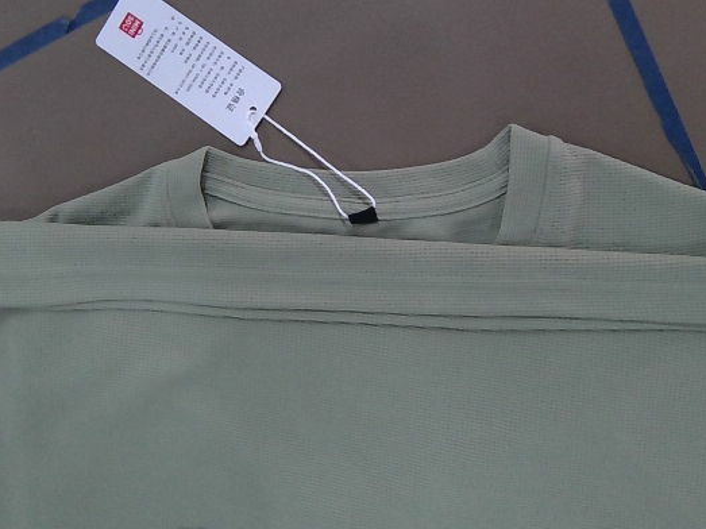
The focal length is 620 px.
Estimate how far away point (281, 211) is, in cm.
33.2
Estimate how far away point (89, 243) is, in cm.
34.3
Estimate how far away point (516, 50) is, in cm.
31.8
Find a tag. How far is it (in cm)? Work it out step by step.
Position in the image: (147, 35)
Endpoints: (166, 92), (208, 33)
Size in the image = √((208 - 166)² + (92 - 33)²) = 72 px
Actual size ≈ 3.9 cm
Distance = focal length × actual size / size in the image = 620 × 3.9 / 72 = 33.6 cm
